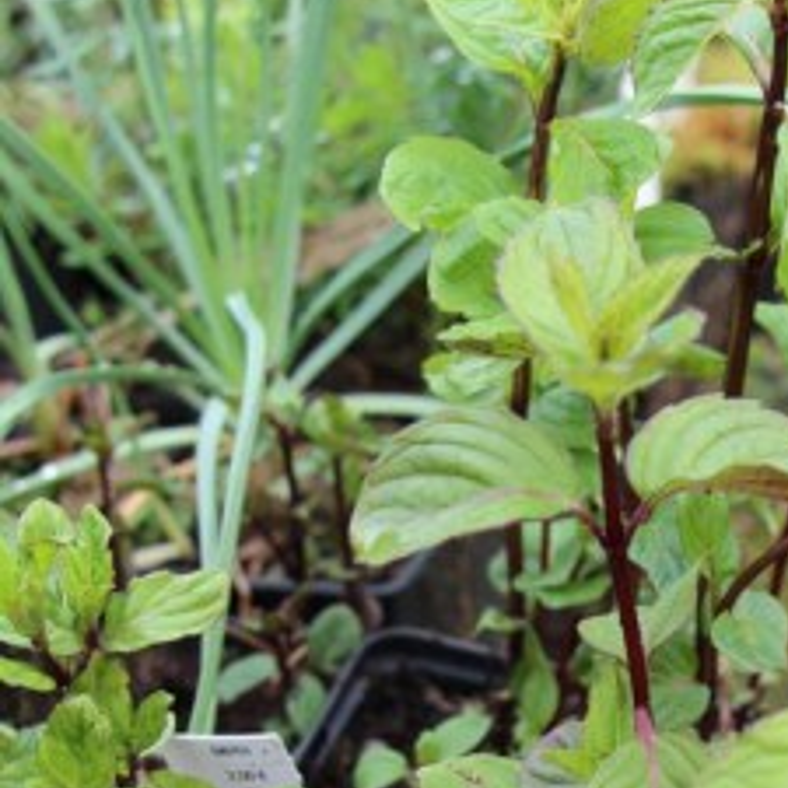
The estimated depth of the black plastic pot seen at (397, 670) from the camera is 75 cm.
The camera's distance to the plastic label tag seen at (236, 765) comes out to 59 cm.
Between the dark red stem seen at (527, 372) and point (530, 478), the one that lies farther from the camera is the dark red stem seen at (527, 372).
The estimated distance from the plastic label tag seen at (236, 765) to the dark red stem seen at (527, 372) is 11 cm.
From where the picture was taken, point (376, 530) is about 50 cm away.
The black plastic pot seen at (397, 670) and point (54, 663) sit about 19 cm from each other.
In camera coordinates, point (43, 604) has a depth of 56 cm.
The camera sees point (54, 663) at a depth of 57 cm.
